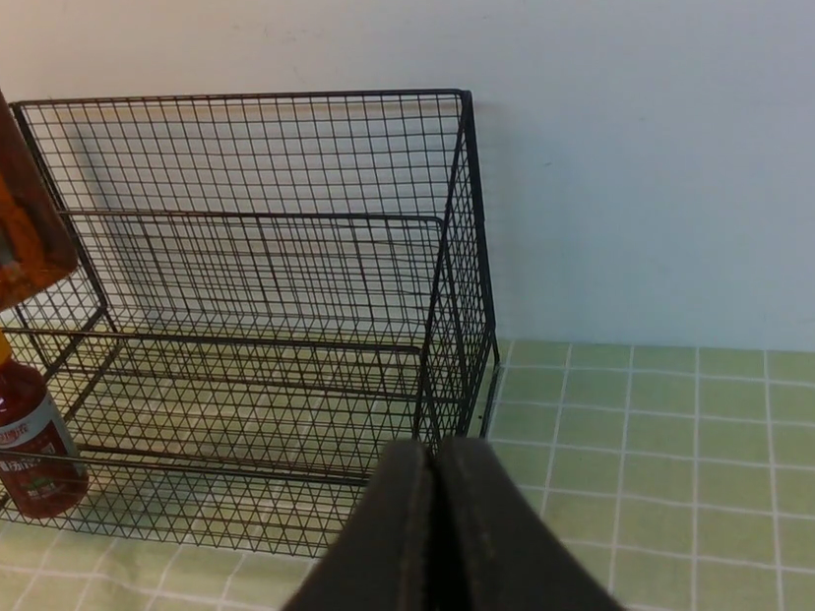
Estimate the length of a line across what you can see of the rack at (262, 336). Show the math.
Real size: about 32.8 cm
Opposite edges: (184, 97), (194, 543)
Apparent size = sqrt((194 - 184)^2 + (543 - 97)^2) = 446 px
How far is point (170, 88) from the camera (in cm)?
67.3
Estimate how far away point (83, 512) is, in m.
0.672
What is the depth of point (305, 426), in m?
0.700
